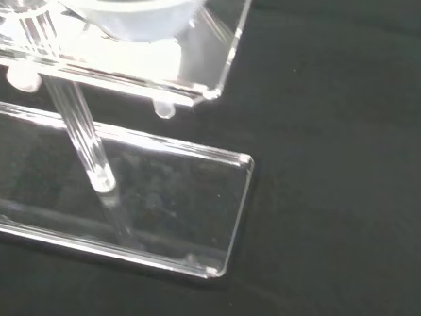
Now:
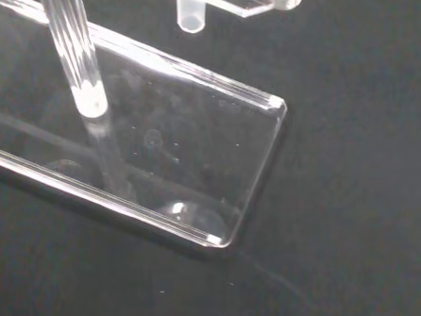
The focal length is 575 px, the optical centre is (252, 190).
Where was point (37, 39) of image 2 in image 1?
[55, 140]
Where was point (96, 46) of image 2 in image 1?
[102, 138]
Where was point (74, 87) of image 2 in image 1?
[89, 171]
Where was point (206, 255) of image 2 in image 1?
[207, 284]
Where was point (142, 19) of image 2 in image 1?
[133, 112]
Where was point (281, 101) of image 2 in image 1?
[249, 157]
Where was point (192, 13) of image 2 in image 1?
[164, 104]
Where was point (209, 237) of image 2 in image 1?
[207, 269]
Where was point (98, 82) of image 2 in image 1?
[106, 165]
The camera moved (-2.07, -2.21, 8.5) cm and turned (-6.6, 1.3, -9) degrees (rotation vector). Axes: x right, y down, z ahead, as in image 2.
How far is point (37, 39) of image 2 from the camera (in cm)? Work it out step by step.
Same point in image 1: (55, 140)
Lens distortion: small
With the camera's turn undone = (55, 140) rotated by (6.6, -1.3, 9) degrees = (52, 39)
Shift in x = 52 − 37 = 15 px
Pixels from centre = 52 − 252 = -200 px
Depth = (focal length × move right − pixels from centre × move ahead) ÷ shift = (575 × (-2.07) − (-200) × 8.5) ÷ 15 = (-1190.25 − (-1700)) ÷ 15 = 509.75 ÷ 15 = 34.0 cm
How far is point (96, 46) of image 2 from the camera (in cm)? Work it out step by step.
Same point in image 1: (102, 138)
Lens distortion: small
With the camera's turn undone = (102, 138) rotated by (6.6, -1.3, 9) degrees = (100, 45)
Shift in x = 100 − 96 = 4 px, too small to triangulate
Depth by eye ≈ 33.7 cm
